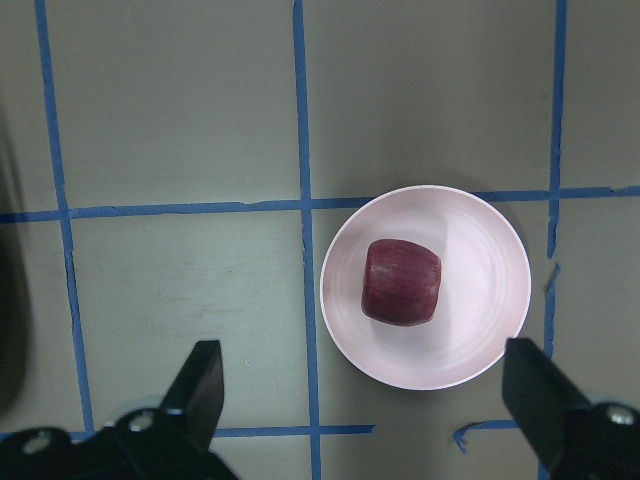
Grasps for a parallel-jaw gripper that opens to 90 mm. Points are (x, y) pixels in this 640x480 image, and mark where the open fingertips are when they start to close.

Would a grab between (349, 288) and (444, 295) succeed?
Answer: Yes

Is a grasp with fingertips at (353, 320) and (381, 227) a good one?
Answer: No

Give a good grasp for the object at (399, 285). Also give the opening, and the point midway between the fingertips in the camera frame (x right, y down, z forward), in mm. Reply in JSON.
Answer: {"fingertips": [[350, 273], [445, 289]], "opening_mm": 85, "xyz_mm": [62, 38, 412]}

